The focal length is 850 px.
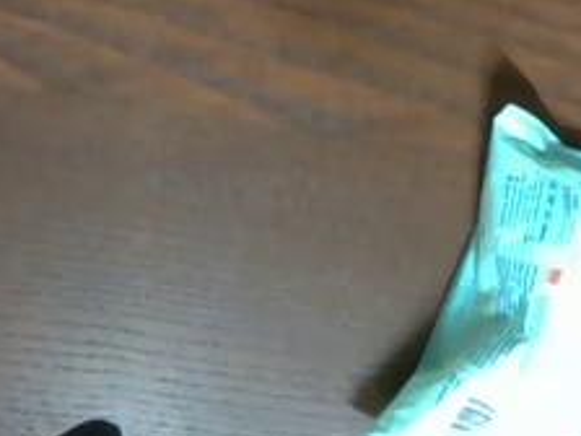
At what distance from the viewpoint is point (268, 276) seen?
11.66 inches

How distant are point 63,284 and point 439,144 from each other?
13.1 centimetres

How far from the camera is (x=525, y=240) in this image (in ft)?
0.861

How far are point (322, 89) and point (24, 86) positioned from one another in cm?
9.3

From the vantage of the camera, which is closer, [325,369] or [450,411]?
[450,411]

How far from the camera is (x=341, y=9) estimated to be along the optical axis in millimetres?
286

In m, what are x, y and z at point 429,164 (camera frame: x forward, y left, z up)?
(0.291, -0.048, 0.018)

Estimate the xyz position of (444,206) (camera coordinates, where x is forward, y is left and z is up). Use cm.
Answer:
(29.3, -5.4, 0.4)

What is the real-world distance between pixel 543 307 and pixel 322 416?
0.289ft

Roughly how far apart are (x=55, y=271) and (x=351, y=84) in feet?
0.371

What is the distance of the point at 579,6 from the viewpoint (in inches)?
11.22

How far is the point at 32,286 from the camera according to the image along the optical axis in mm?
297

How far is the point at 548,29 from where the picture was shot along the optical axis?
286 millimetres

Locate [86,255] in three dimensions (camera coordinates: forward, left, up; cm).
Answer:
(29.6, 6.3, -1.2)

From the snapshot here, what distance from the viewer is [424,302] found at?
29.7 cm

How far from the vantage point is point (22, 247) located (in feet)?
0.970

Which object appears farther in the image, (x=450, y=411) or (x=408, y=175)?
(x=408, y=175)

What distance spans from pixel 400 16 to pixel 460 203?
6.8cm

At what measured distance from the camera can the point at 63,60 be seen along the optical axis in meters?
0.289

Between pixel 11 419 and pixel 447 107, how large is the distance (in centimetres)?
17.5
